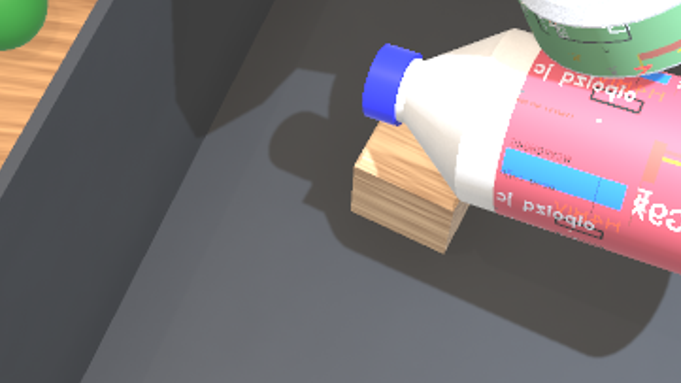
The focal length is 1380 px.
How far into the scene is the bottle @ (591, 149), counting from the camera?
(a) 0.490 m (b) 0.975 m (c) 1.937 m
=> a
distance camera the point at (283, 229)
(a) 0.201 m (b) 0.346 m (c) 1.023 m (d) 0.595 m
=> d
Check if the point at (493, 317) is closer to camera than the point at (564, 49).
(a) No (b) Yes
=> a
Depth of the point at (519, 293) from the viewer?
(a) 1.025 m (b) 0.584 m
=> b
